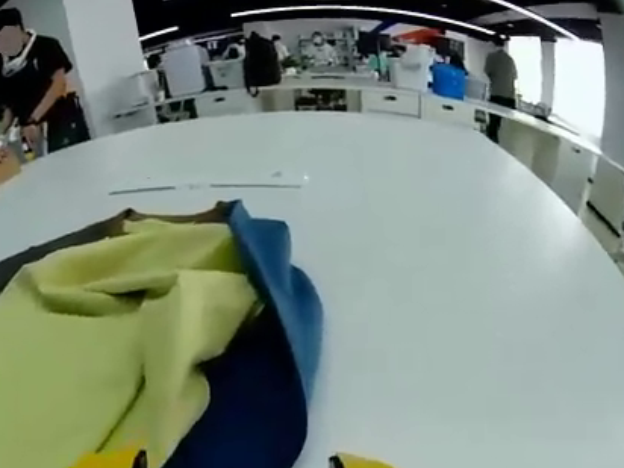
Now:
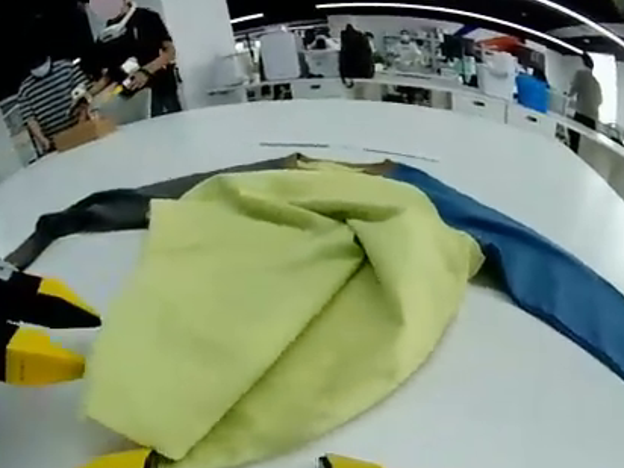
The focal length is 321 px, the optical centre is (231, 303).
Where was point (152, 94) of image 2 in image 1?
[48, 129]
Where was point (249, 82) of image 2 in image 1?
[154, 101]
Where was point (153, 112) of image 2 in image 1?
[51, 148]
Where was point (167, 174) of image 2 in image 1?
[17, 245]
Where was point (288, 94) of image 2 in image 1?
[193, 110]
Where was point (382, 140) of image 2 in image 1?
[241, 168]
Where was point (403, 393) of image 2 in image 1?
out of view
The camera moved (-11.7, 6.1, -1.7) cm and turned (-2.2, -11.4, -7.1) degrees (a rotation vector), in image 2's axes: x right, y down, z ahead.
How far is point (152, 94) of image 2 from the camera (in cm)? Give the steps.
Same point in image 1: (48, 129)
Lens distortion: too large to triangulate
Depth: about 127.7 cm
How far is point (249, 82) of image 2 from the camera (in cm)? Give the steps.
Same point in image 1: (154, 101)
Lens distortion: too large to triangulate
Depth: about 212.6 cm
